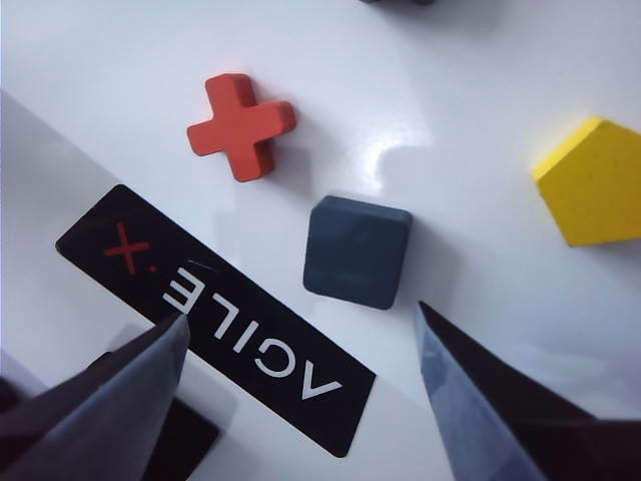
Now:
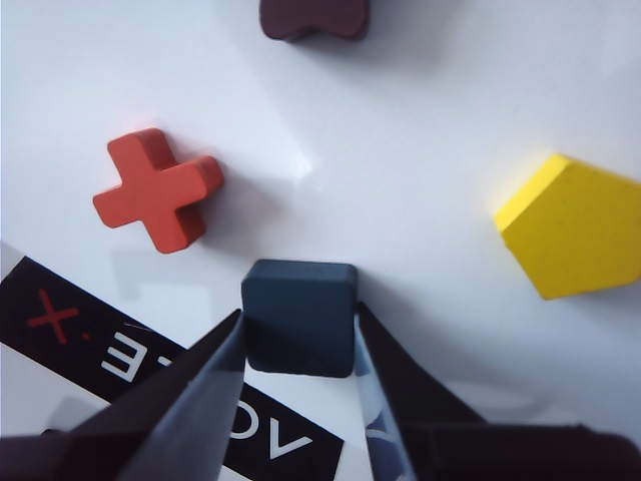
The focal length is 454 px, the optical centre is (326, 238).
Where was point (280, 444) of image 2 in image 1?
[312, 386]
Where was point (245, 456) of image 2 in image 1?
[278, 393]
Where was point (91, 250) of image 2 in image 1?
[176, 179]
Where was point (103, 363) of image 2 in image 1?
[165, 295]
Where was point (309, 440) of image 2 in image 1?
[340, 385]
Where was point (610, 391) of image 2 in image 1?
[626, 349]
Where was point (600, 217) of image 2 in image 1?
[627, 173]
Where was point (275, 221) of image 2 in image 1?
[336, 165]
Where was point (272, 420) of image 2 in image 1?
[308, 362]
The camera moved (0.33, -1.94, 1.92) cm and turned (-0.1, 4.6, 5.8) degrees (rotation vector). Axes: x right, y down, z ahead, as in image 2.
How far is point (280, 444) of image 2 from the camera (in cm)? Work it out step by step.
Same point in image 1: (312, 386)
Lens distortion: small
Without the rotation = (312, 386) rotated by (0.1, -4.6, -5.8) degrees = (291, 388)
Shift in y = 388 - 444 = -56 px
Pixels from centre = 388 - 238 = 150 px
Depth = (focal length × move down - pixels from centre × move ahead) / shift = (454 × (-1.94) - 150 × 1.92) / (-56) = (-880.76 - 288) / (-56) = -1168.76 / (-56) = 20.9 cm
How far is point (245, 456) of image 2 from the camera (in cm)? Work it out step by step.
Same point in image 1: (278, 393)
Lens distortion: small
Without the rotation = (278, 393) rotated by (0.1, -4.6, -5.8) degrees = (257, 400)
Shift in y = 400 - 456 = -56 px
Pixels from centre = 400 - 238 = 162 px
Depth = (focal length × move down - pixels from centre × move ahead) / shift = (454 × (-1.94) - 162 × 1.92) / (-56) = (-880.76 - 311.04) / (-56) = -1191.8 / (-56) = 21.3 cm
